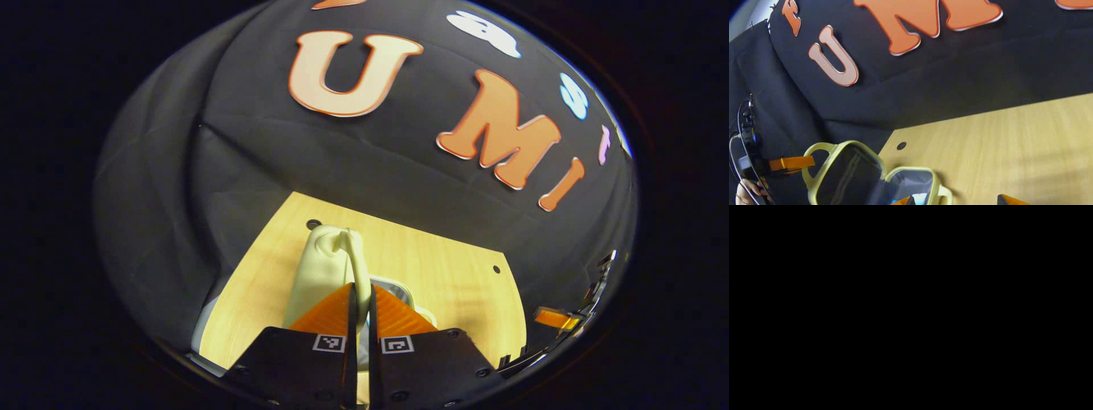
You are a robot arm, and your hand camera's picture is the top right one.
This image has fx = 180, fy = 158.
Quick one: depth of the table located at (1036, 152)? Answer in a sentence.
The table located at (1036, 152) sits 0.368 metres from the camera.
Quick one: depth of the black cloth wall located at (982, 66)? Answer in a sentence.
The black cloth wall located at (982, 66) sits 0.492 metres from the camera.
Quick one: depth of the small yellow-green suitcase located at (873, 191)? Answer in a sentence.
The small yellow-green suitcase located at (873, 191) sits 0.499 metres from the camera.
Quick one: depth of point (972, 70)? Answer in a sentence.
Point (972, 70) sits 0.515 metres from the camera.
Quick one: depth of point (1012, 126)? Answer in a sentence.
Point (1012, 126) sits 0.509 metres from the camera.
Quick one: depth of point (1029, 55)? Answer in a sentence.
Point (1029, 55) sits 0.398 metres from the camera.
